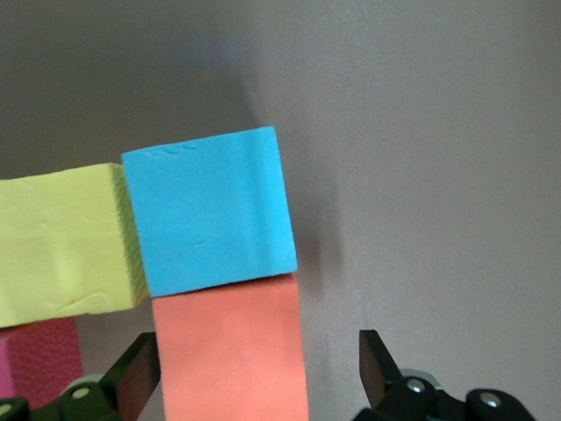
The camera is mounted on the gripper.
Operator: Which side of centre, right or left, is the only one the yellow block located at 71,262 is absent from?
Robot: right
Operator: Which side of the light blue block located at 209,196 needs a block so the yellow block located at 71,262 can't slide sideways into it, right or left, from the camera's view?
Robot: left
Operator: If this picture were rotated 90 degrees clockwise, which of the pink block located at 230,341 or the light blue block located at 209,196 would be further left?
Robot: the pink block
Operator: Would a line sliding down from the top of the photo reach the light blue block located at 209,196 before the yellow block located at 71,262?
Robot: yes
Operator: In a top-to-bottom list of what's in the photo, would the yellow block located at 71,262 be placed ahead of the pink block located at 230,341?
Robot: yes
